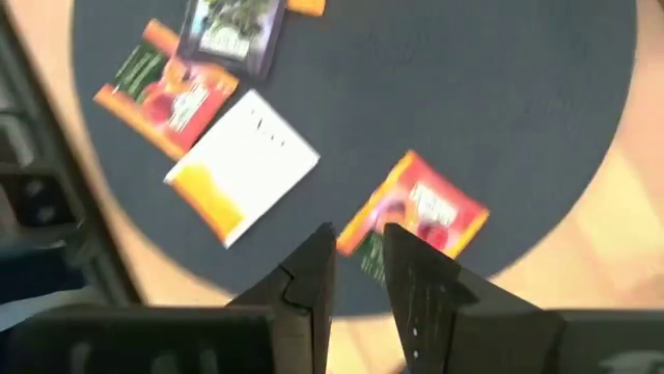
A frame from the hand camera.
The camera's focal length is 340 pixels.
Q: To stop the red-orange sachet at (425,212) from being pushed sideways into the white-and-orange sachet at (244,165), which side of the red-orange sachet at (425,212) should a stopper go on, left or right, as the camera sees it? Answer in JSON.
A: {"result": "left"}
Q: Would moving the gripper left in the camera's view bring it closer to the red-orange sachet at (425,212)? Answer in JSON.
A: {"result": "no"}
